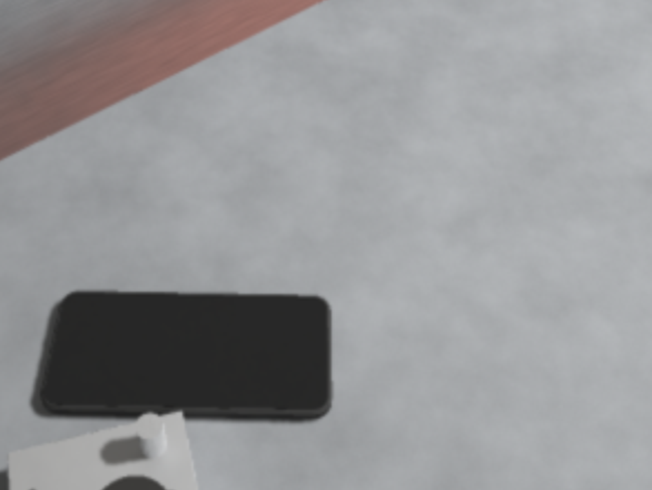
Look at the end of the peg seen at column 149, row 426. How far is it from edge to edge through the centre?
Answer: 1.2 centimetres.
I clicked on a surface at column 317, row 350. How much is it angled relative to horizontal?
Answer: 2°.
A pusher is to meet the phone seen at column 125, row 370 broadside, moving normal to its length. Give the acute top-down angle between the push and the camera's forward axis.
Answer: 0°.
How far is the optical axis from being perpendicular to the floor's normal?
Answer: 53°.
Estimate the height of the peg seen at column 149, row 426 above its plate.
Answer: 2.0 centimetres.
